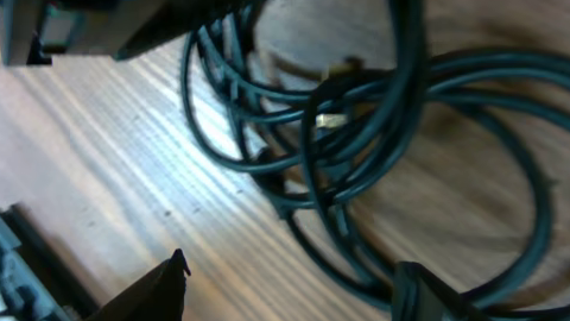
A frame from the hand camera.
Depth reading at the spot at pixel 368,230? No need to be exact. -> 19 cm
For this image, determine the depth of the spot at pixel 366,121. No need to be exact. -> 15 cm
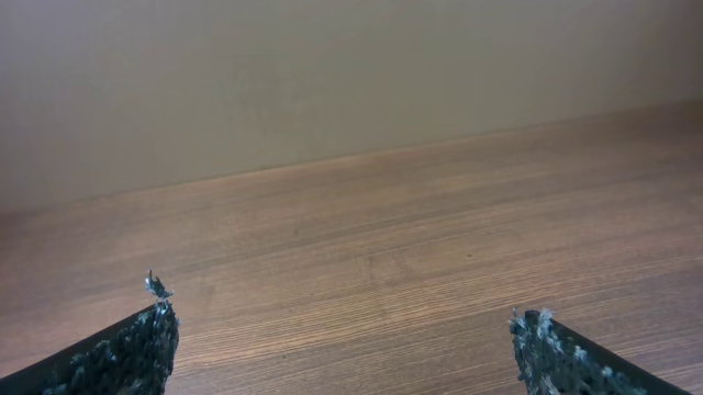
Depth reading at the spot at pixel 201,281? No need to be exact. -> 37 cm
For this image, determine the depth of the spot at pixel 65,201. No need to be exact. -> 58 cm
